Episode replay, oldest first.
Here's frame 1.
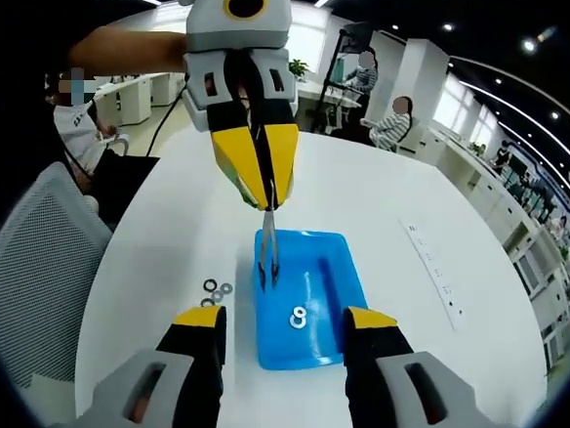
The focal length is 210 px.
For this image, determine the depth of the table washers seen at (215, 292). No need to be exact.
Roughly 235 millimetres

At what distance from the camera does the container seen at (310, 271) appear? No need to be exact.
Roughly 284 millimetres

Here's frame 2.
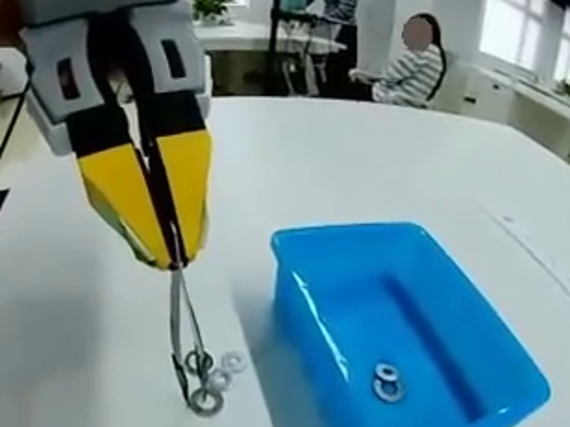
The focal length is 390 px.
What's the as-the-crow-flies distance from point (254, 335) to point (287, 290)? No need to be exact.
Roughly 38 millimetres

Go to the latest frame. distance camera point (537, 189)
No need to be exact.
Roughly 599 millimetres

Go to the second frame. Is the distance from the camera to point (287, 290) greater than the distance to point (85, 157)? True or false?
True

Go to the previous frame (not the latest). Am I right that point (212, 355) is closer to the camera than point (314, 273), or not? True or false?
True

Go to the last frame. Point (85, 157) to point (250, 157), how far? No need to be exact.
Roughly 376 millimetres

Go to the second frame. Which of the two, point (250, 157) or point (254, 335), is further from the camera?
Point (250, 157)

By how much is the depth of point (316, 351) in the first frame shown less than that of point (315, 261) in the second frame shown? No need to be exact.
75 millimetres

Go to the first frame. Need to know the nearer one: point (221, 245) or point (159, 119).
Point (221, 245)

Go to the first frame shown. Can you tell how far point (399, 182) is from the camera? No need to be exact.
Roughly 587 millimetres

